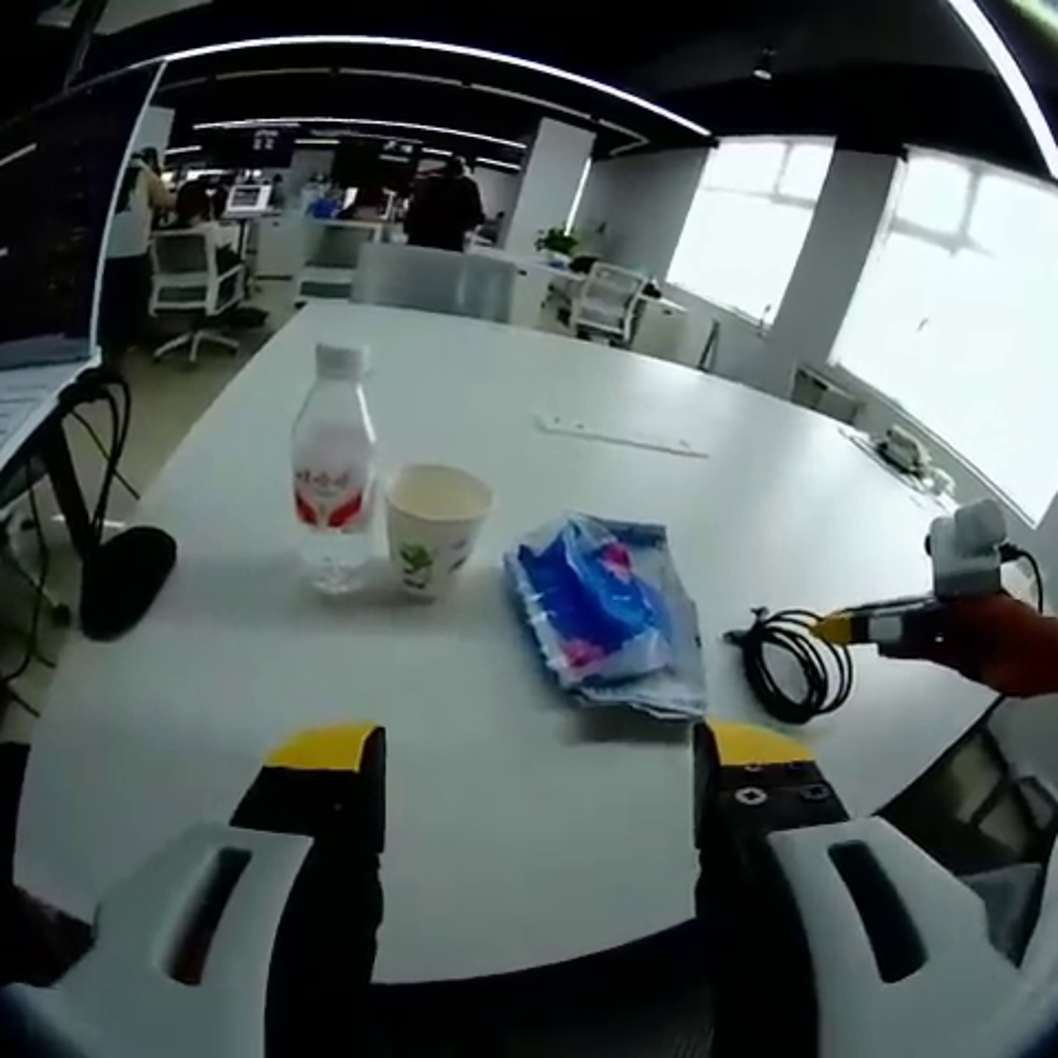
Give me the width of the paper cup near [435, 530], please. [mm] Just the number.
64
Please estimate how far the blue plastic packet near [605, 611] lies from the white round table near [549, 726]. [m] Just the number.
0.088
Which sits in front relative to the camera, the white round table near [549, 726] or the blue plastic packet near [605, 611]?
white round table
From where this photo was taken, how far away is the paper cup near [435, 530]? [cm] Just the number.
28.7
